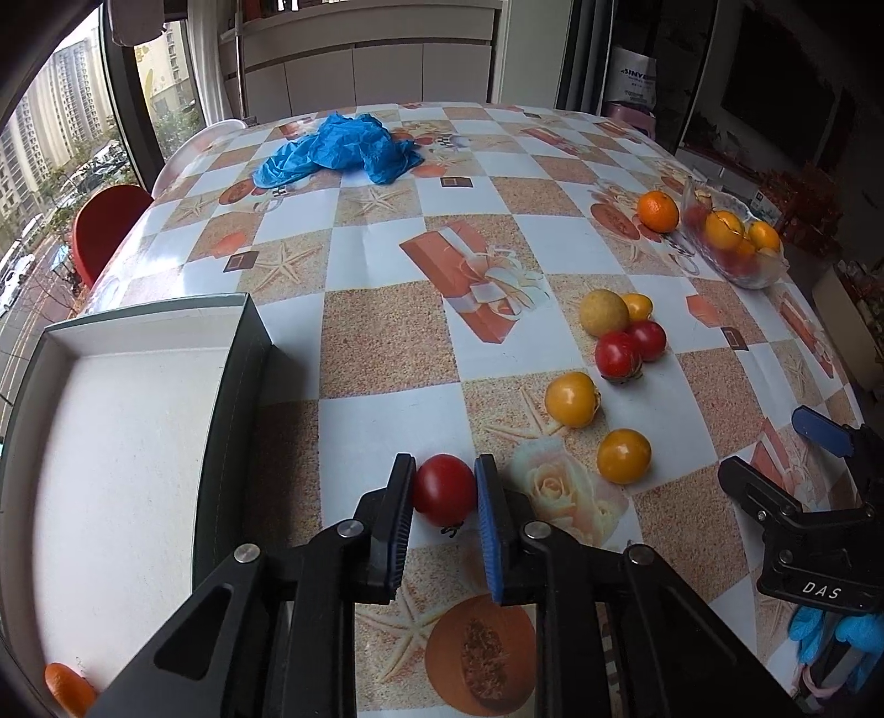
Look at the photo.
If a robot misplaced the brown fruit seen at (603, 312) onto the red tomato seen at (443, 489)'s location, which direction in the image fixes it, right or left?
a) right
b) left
a) right
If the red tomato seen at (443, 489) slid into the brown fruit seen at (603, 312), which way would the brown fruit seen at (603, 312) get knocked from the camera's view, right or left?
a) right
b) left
a) right
